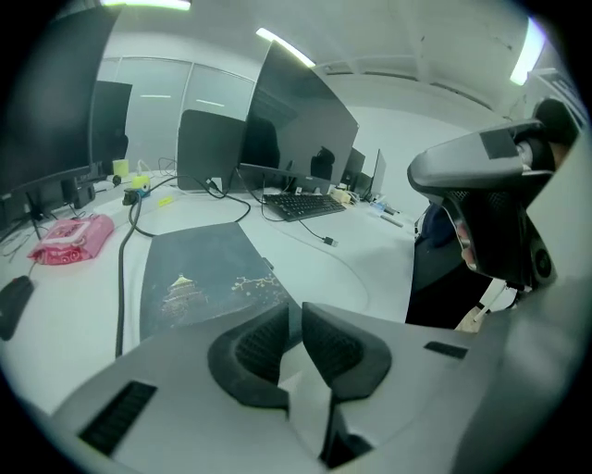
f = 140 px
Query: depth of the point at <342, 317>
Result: ~3.1 inches
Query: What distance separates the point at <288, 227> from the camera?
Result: ~14.0 inches
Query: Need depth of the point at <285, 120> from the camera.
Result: ~13.8 inches
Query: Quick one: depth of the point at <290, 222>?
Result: ~15.1 inches
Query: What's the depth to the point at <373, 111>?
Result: ~78.3 inches
